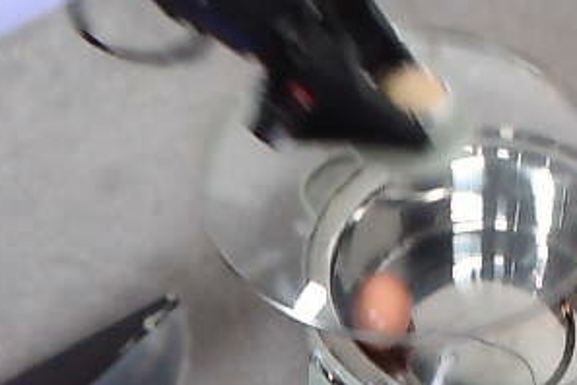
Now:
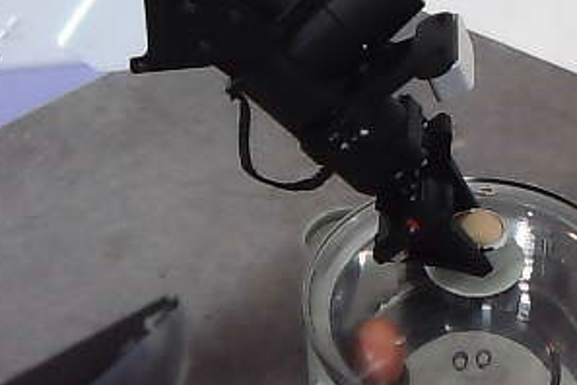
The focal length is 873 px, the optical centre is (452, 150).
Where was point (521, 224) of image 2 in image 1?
[538, 172]
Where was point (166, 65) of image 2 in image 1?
moved
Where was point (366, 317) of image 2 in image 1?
[366, 276]
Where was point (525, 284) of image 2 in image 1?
[542, 237]
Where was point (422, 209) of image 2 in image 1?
moved
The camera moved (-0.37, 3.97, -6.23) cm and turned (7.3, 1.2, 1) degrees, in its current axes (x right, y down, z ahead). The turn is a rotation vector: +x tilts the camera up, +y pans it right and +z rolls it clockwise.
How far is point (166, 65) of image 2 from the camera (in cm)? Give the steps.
In image 1: it moved, so can't triangulate
Depth ≈ 45.9 cm
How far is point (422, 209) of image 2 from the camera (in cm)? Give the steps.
In image 1: it moved, so can't triangulate
Depth ≈ 54.3 cm
